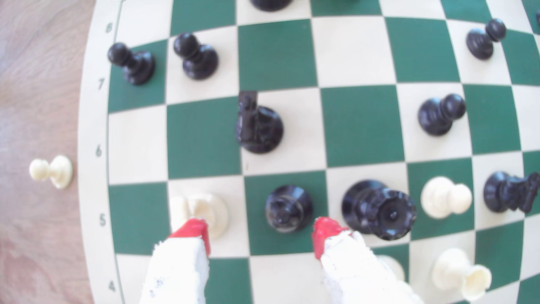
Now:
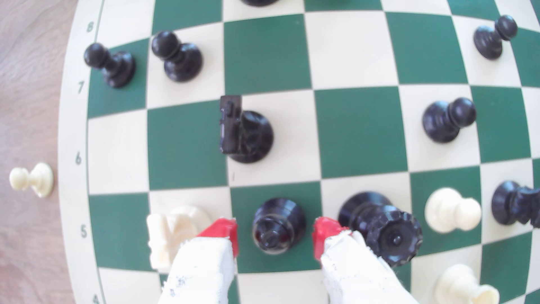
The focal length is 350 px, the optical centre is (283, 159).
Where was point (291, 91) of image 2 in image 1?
[299, 89]
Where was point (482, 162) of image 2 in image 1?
[473, 154]
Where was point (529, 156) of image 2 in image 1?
[519, 149]
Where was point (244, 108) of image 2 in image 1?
[259, 103]
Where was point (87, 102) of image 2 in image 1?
[108, 98]
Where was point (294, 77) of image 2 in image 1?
[301, 76]
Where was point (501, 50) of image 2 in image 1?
[491, 51]
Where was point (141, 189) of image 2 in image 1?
[160, 179]
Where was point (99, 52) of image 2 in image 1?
[122, 51]
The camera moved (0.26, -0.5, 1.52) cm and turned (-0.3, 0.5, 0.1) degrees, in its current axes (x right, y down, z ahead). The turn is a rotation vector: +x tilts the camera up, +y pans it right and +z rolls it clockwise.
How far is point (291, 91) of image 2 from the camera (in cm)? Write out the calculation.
In image 1: (299, 89)
Lens distortion: small
Corrected for the turn = (299, 89) rotated by (0.3, -0.5, -0.1) degrees = (296, 87)
Parallax in x = 296 - 291 = 5 px, too small to triangulate
Depth by eye ~ 14.3 cm
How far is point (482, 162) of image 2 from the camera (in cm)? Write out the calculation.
In image 1: (473, 154)
Lens distortion: too large to triangulate
Depth by eye ~ 13.5 cm
